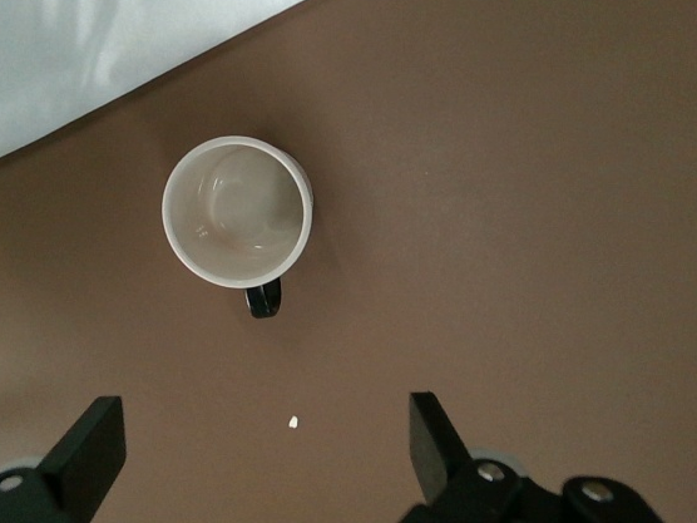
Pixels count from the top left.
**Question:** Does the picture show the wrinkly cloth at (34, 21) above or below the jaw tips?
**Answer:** Above.

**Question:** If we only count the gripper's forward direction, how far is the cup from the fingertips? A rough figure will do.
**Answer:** 0.23 meters.

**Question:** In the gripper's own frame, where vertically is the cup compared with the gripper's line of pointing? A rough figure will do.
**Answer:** Up 0.05 meters.

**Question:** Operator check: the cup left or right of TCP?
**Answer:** Left.

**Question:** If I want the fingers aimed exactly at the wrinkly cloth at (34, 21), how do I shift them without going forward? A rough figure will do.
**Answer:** Left 0.20 meters, up 0.19 meters.

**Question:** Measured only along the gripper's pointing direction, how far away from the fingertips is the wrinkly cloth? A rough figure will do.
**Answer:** 0.24 meters.

